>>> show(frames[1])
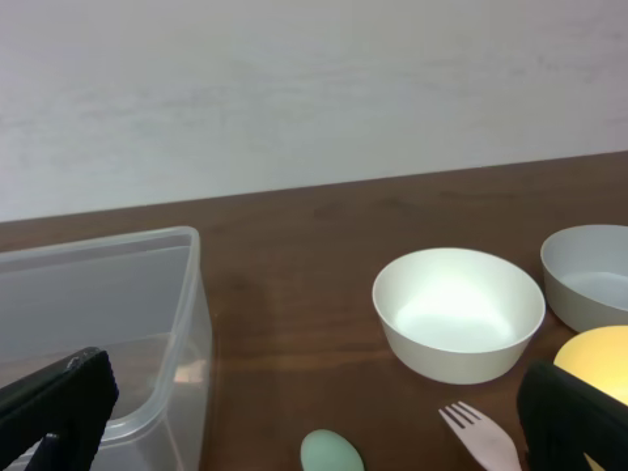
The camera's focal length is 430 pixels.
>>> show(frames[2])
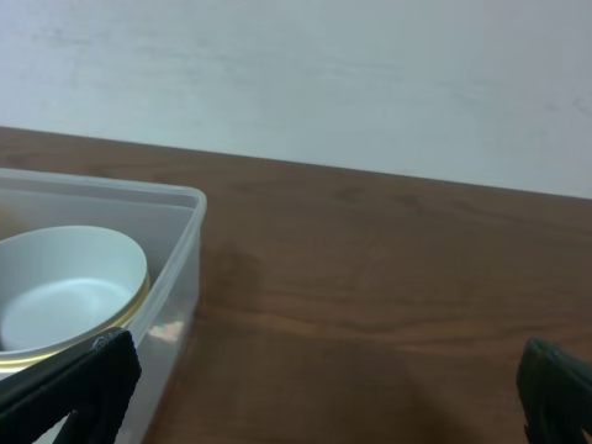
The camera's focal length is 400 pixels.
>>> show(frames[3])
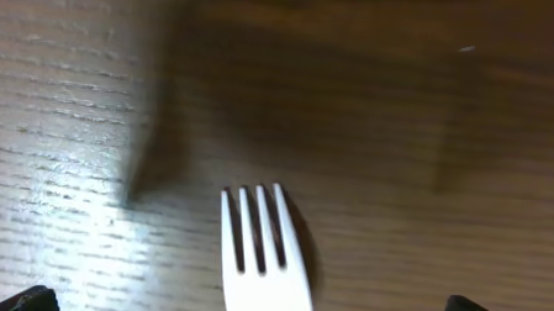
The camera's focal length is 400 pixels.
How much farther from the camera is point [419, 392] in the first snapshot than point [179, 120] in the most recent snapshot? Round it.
7 inches.
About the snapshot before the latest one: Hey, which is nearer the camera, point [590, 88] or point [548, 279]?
Point [548, 279].
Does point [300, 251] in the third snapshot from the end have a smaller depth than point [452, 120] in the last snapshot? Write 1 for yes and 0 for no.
0
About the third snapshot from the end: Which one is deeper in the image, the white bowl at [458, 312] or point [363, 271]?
Point [363, 271].
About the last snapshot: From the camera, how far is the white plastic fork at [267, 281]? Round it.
About 5 inches.
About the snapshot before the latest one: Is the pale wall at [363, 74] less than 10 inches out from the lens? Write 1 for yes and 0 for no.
0
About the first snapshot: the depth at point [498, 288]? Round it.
About 14 inches.
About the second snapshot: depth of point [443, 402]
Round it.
About 11 inches.
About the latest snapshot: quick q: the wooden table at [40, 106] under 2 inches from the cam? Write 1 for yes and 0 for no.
0
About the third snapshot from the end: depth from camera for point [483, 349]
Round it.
About 13 inches.
